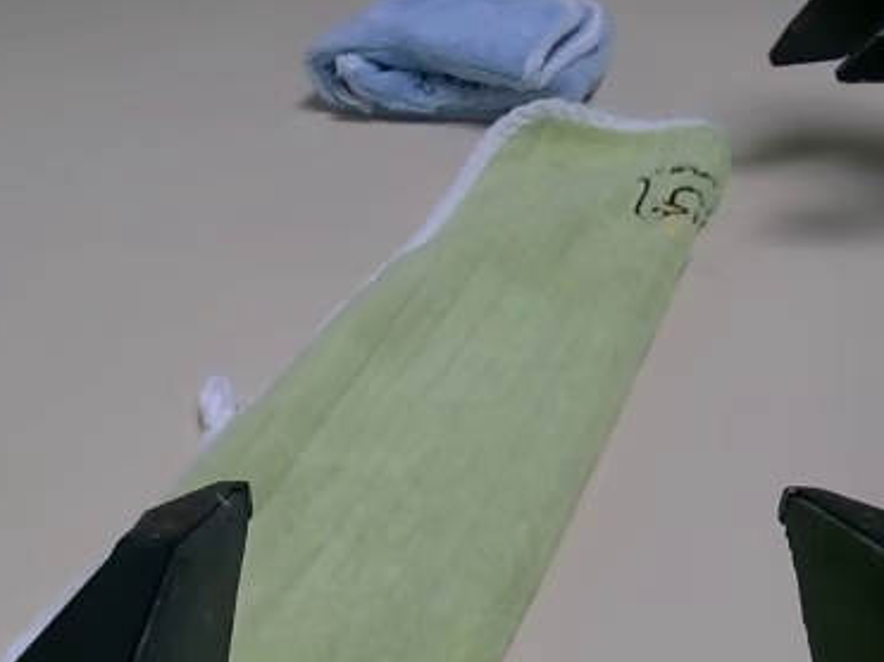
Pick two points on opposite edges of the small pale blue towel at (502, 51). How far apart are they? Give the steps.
Real span ≈ 17.4 cm
Edge pixels: (310, 51), (608, 51)
Span in pixels = 608 - 310 = 298 px
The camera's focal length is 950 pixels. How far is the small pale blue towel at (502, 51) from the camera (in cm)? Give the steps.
Depth = focal length · real span / span in pixels = 950 · 17.4 / 298 = 55.5 cm
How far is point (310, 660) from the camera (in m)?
0.24
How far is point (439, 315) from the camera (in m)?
0.37
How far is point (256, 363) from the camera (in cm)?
35.7
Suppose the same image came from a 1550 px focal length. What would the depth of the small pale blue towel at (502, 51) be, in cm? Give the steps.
Depth = focal length · real span / span in pixels = 1550 · 17.4 / 298 = 90.5 cm
